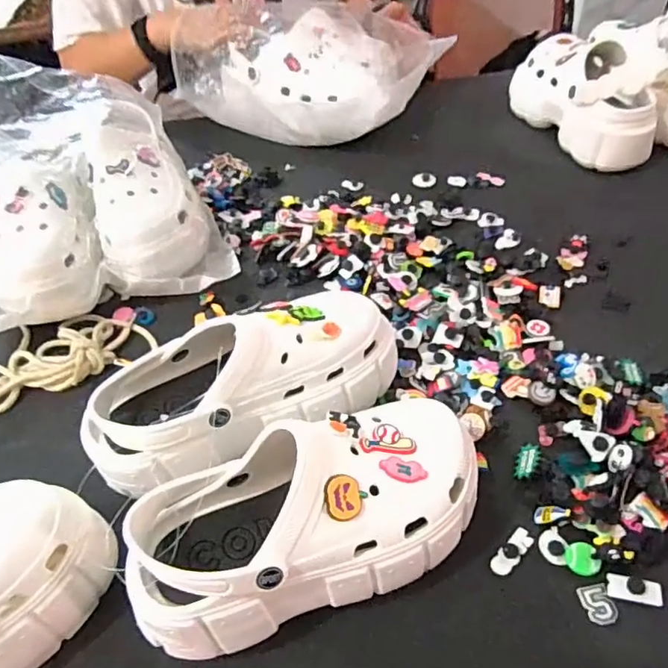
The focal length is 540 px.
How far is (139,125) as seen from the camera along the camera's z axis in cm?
64.2

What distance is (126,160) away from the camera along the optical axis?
592 mm

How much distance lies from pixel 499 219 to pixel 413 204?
0.348 ft

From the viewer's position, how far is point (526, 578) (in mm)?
351

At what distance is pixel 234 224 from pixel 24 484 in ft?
1.366

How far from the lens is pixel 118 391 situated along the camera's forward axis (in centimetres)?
40.8

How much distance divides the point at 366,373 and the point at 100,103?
1.420 feet

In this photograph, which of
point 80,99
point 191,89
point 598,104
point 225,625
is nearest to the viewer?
point 225,625

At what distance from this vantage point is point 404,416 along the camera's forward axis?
365 mm

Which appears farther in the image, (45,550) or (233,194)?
(233,194)

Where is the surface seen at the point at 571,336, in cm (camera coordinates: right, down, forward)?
(23.1, 0.6, 52.2)

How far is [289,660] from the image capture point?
1.074ft

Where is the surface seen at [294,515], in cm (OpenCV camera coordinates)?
(-2.2, 10.6, 29.9)

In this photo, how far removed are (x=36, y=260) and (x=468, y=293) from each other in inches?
16.41

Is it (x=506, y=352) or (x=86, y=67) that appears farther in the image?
(x=86, y=67)

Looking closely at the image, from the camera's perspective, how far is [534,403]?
457mm

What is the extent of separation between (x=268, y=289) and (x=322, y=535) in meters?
0.345

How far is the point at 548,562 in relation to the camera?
0.358 metres

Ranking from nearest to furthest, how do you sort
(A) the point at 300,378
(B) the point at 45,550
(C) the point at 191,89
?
(B) the point at 45,550
(A) the point at 300,378
(C) the point at 191,89

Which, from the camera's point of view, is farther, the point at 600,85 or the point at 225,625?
the point at 600,85

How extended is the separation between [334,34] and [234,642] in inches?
31.73

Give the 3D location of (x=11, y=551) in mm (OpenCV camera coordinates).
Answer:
(-194, 133, 317)

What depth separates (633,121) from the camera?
2.314ft
